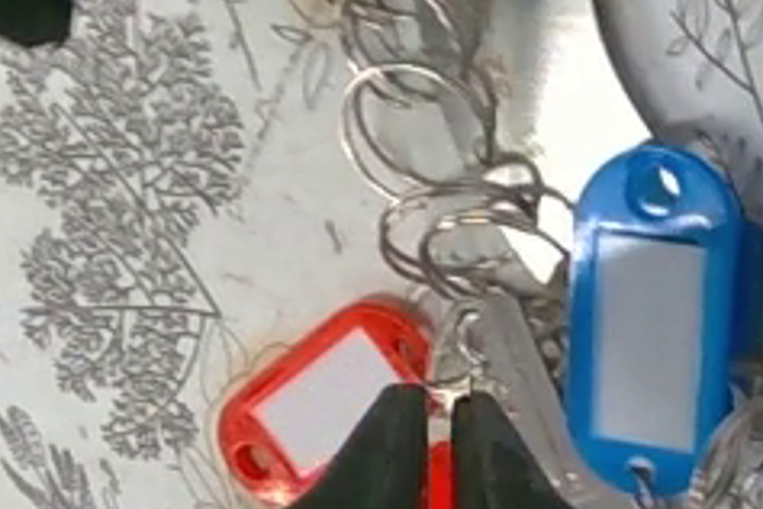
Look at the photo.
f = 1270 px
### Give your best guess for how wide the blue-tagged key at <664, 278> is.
24 mm wide.

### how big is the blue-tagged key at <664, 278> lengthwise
I'd put the blue-tagged key at <664, 278> at 47 mm.

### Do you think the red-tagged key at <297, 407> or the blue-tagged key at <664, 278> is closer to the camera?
The blue-tagged key, I think.

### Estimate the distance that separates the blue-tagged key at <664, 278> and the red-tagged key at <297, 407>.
It comes to 73 mm.

